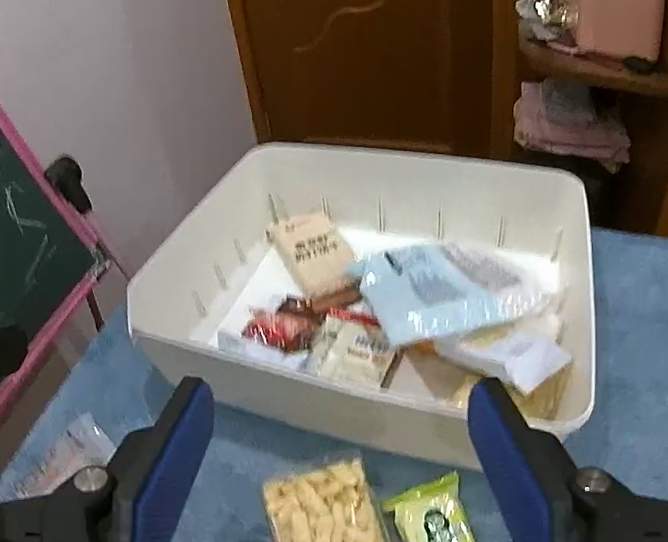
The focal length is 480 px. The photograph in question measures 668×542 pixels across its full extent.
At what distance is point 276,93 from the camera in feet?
5.228

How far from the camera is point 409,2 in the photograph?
122.8 centimetres

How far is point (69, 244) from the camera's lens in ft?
2.205

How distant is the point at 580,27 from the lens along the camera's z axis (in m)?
0.728

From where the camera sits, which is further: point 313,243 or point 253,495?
point 313,243

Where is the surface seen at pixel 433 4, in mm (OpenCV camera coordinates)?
(290, -778, 1207)

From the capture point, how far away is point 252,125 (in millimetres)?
1675

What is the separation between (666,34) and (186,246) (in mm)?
893

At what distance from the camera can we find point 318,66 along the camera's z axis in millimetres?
1471

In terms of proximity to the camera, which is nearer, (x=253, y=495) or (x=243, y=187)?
(x=253, y=495)

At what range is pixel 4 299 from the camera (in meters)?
0.570

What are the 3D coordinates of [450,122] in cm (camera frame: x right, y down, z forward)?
(37.8, -48.0, 145.4)

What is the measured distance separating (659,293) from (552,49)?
0.636 meters

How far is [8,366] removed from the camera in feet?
0.425

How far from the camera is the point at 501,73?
4.140 ft

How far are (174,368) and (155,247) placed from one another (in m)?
1.068

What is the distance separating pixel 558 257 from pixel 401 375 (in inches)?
7.45

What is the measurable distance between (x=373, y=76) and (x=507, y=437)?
1.501m

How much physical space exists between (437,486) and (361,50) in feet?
4.578

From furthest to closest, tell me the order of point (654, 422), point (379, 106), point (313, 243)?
1. point (379, 106)
2. point (313, 243)
3. point (654, 422)

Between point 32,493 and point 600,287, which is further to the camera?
point 600,287

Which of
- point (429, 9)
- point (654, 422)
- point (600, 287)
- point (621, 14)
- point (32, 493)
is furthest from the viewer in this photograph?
point (429, 9)

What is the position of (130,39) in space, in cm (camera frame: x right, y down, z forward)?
(-52.8, -59.6, 103.9)
